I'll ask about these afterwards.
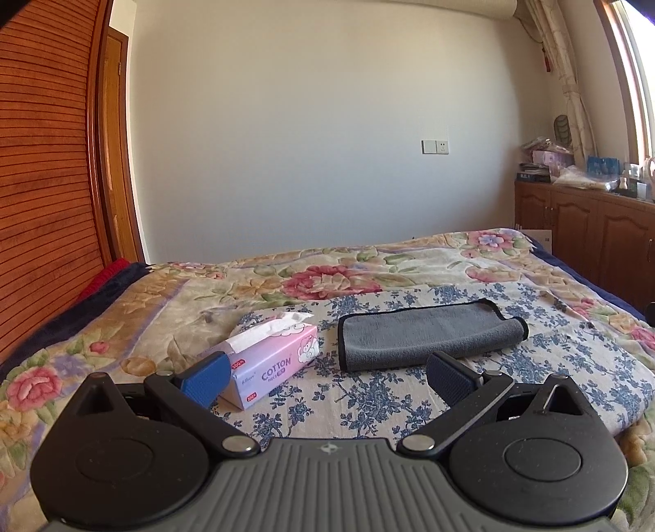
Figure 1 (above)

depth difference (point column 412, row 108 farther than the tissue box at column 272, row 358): 120 cm
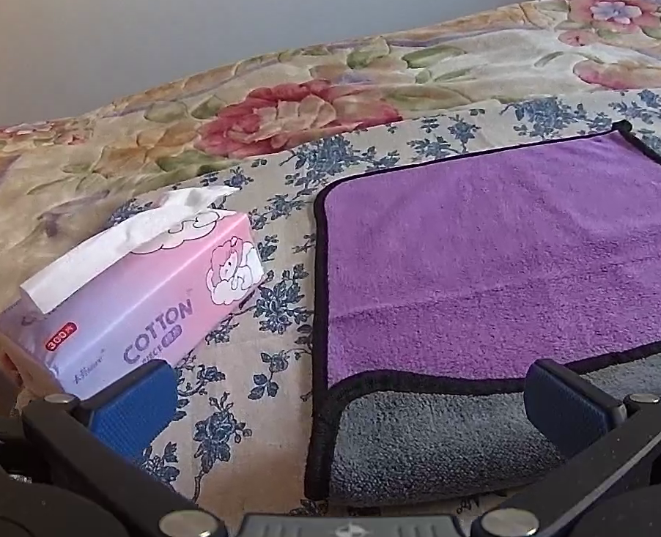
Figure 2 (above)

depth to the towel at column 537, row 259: 32 cm
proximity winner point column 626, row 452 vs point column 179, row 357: point column 626, row 452
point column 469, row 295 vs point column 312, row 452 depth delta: 10 cm
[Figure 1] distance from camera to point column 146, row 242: 180 cm
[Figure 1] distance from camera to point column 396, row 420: 31 cm
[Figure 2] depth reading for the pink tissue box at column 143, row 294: 28 cm
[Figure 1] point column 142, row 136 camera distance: 155 cm
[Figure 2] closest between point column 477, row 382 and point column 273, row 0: point column 477, row 382
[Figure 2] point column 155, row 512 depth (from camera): 7 cm
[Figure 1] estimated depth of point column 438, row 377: 13 cm
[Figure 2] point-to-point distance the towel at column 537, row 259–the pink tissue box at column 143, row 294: 23 cm
